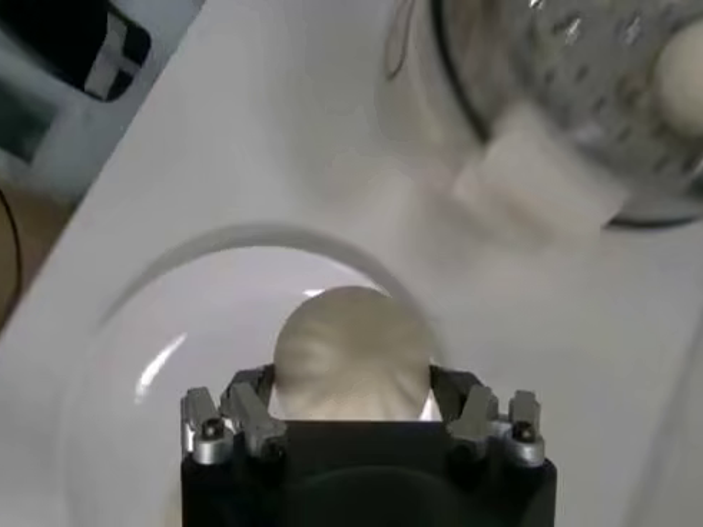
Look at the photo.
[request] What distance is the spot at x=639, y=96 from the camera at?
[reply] It's 13.7 inches away.
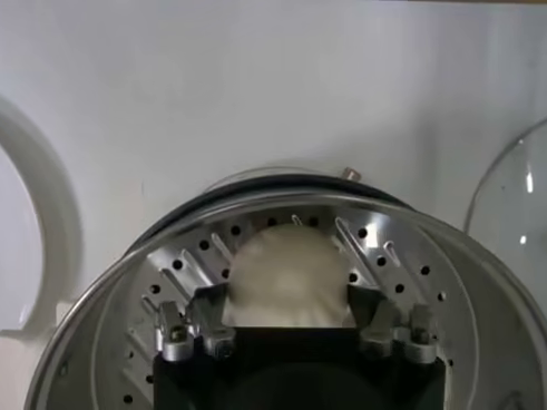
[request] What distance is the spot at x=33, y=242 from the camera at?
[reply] It's 14.2 inches away.
